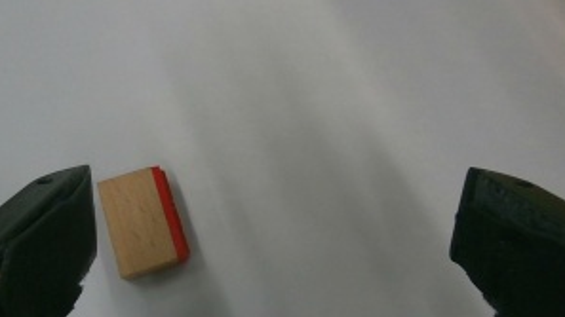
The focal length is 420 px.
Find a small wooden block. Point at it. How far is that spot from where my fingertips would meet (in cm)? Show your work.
Where the fingertips would meet: pixel (264, 188), depth ≈ 11.2 cm
Small wooden block: pixel (139, 224), depth ≈ 14.3 cm
Ahead = object depth - fingertip depth = 14.3 - 11.2 = 3.1 cm
Right of the fingertips ≈ -4.1 cm
Down from the fingertips ≈ 1.4 cm
Straight-line distance = sqrt(ahead^2 + right^2 + down^2) = sqrt(3.1^2 + (-4.1)^2 + 1.4^2) = 5.3 cm
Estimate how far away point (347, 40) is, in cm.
19.8
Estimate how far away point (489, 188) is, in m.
0.08
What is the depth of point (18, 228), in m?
0.07
